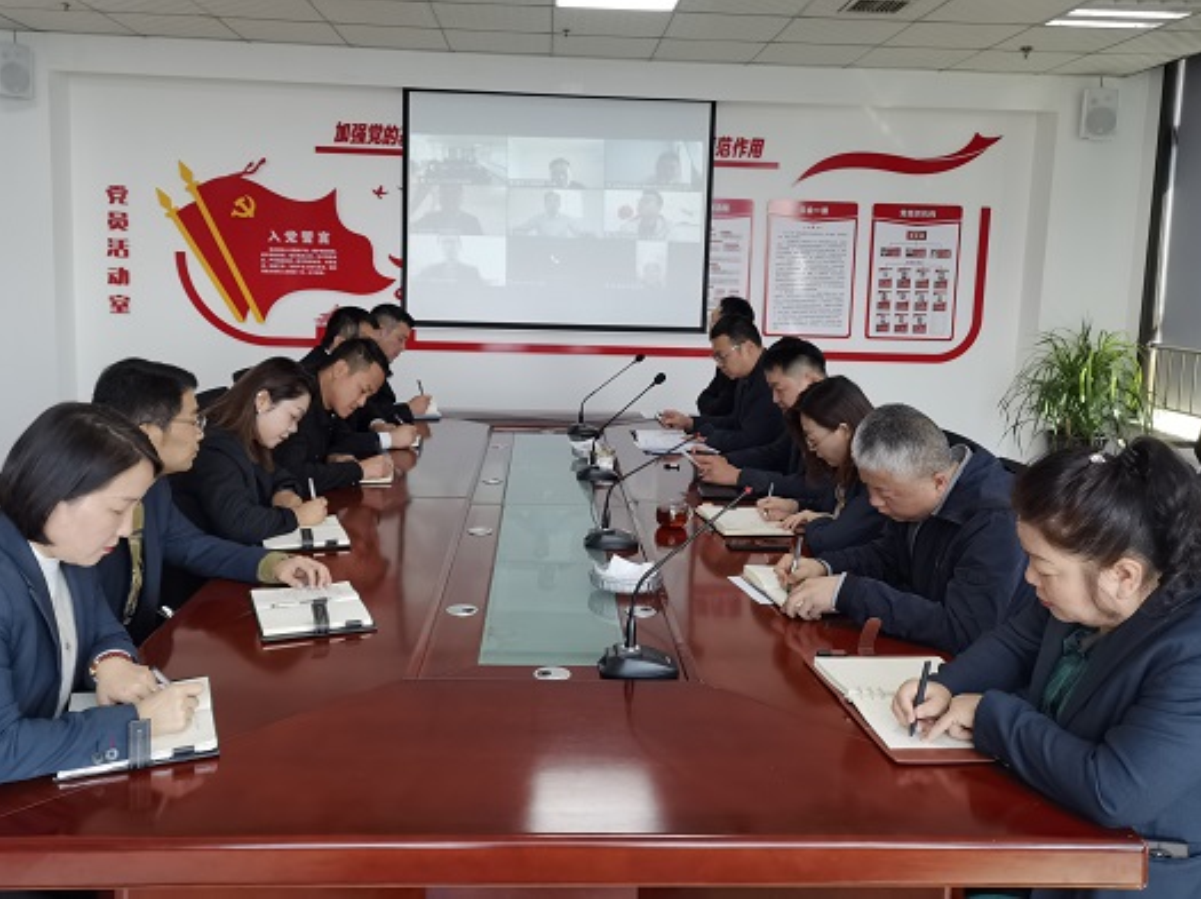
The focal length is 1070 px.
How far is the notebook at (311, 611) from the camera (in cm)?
209.8
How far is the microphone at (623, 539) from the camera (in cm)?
267.9
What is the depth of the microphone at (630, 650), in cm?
190.2
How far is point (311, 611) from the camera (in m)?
2.088
